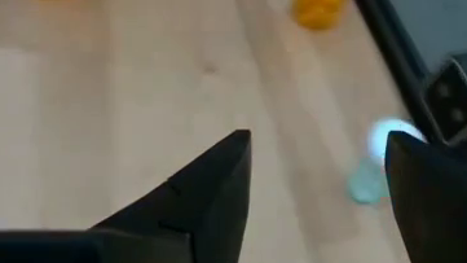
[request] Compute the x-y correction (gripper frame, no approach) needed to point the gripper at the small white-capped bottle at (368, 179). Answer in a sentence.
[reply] It's 1.5 inches right and 2.9 inches down in the gripper's frame.
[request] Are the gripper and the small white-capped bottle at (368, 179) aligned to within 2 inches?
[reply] no
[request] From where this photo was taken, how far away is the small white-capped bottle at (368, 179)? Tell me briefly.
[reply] Close to 9.0 inches.
